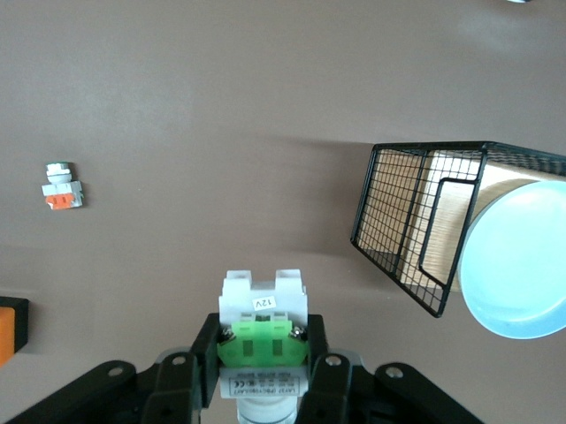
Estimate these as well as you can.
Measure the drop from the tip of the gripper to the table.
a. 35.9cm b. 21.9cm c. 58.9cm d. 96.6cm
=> a.
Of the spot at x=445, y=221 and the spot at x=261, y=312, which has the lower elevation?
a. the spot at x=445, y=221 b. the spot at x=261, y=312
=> a.
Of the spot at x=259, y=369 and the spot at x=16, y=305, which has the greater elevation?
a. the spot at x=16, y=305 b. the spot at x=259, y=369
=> b.
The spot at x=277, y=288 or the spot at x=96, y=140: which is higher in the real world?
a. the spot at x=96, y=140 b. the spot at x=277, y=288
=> b.
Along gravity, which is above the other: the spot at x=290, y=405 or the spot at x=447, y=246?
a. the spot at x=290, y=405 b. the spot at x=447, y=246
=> a.
